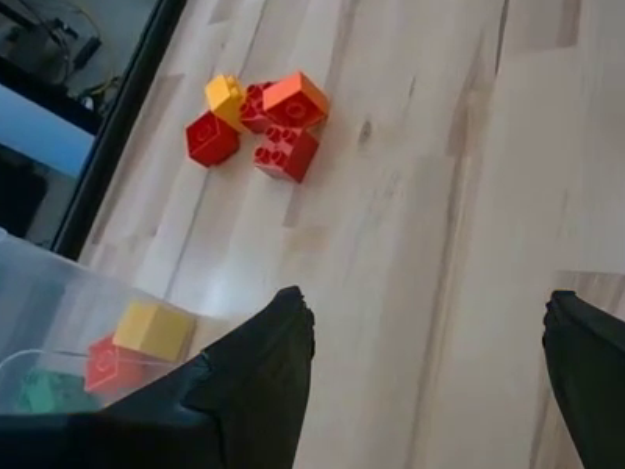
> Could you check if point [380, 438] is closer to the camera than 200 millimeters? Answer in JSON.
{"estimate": false}
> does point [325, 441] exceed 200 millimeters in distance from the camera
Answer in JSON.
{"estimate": true}
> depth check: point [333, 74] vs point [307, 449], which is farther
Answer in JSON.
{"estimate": "point [333, 74]"}
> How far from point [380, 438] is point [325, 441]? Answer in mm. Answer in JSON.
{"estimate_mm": 32}
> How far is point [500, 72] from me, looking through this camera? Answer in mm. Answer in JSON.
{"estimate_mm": 281}
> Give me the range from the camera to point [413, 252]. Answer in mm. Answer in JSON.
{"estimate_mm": 274}
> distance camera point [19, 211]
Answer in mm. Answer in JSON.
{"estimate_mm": 2517}
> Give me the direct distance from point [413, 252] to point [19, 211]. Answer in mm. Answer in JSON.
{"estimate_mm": 2639}
